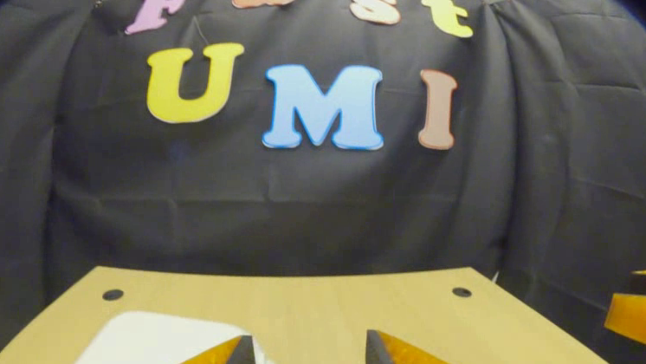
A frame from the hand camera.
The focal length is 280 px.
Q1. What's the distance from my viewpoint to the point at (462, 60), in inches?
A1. The camera is 36.1 inches from the point at (462, 60).

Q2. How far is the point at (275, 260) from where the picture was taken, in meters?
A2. About 0.862 meters from the camera.

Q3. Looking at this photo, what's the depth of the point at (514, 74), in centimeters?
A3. Roughly 81.7 centimeters from the viewpoint.

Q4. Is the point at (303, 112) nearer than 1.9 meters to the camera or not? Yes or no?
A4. Yes

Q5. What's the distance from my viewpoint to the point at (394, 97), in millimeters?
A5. Maybe 908 millimeters.

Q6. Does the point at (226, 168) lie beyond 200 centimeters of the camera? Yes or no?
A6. No

